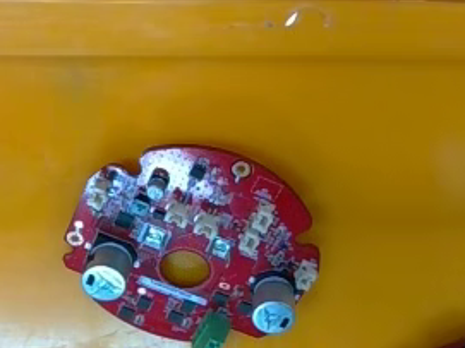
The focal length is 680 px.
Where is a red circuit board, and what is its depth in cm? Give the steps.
Pixel: (241, 222)
Endpoints: (81, 198), (307, 289)
Size in the image = √((307 − 81)² + (289 − 198)²) = 244 px
Physical size ≈ 9.0 cm
Distance = focal length × physical size / size in the image = 680 × 9.0 / 244 = 25.1 cm
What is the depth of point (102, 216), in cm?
24.3
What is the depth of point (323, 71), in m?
0.237
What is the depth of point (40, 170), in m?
0.244
